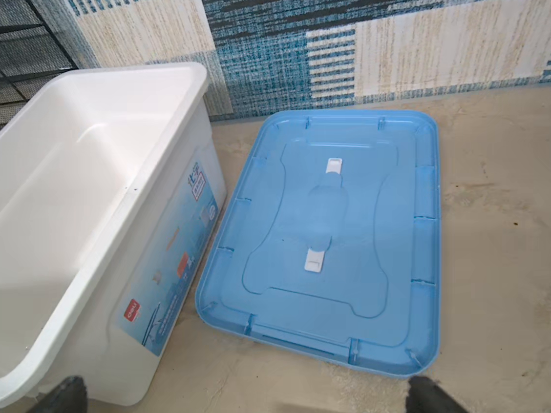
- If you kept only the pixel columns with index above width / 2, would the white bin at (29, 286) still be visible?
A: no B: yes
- A
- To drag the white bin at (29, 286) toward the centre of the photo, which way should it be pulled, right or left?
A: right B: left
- A
